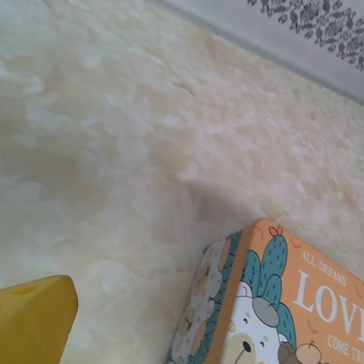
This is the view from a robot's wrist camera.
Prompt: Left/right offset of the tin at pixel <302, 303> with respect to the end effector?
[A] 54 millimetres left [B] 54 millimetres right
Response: [B] 54 millimetres right

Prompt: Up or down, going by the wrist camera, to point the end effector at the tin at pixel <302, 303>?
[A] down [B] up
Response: [A] down

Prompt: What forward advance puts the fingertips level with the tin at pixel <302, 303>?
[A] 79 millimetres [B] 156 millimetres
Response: [A] 79 millimetres

